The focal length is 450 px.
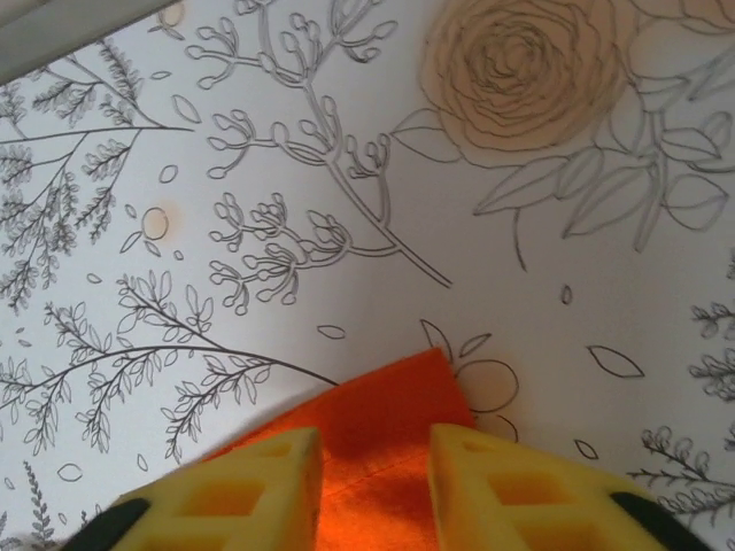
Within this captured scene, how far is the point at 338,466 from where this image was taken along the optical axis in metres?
0.098

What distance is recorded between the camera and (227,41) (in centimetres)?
11.0

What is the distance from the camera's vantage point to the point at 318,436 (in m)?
0.087

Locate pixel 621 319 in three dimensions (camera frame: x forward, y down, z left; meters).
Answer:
(0.081, 0.008, -0.046)

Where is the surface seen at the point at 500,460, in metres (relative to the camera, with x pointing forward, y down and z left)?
(0.074, 0.031, -0.021)

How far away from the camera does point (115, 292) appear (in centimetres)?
12.6

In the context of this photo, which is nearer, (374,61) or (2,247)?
(374,61)

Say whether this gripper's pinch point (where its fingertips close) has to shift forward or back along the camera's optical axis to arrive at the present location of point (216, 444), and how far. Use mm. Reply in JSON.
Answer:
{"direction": "forward", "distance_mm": 22}

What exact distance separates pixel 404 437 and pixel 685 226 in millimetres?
66

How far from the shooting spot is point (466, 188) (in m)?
0.090

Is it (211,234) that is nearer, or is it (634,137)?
(634,137)

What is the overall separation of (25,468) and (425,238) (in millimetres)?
149

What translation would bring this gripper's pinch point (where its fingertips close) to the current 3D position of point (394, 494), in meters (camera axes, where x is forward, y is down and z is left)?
(0.001, 0.011, -0.004)

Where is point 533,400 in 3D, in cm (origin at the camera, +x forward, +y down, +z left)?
(8.7, 2.4, -3.2)

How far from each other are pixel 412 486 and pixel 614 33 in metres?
0.095

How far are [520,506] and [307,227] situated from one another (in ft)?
0.229

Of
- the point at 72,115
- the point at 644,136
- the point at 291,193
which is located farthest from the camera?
the point at 72,115

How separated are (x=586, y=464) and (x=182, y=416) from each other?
97 mm

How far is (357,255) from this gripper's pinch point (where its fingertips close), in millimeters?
41

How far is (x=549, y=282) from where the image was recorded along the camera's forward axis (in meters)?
0.086

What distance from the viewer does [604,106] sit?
0.266ft

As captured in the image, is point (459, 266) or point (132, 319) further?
point (132, 319)

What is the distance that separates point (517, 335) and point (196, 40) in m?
0.105

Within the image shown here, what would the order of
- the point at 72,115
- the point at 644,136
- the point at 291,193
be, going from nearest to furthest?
1. the point at 644,136
2. the point at 291,193
3. the point at 72,115

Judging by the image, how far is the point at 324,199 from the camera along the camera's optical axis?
0.102 meters

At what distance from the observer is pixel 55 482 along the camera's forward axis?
0.138m

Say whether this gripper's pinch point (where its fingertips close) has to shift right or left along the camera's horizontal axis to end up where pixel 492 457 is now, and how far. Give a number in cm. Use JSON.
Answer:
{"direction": "right", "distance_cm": 1.9}
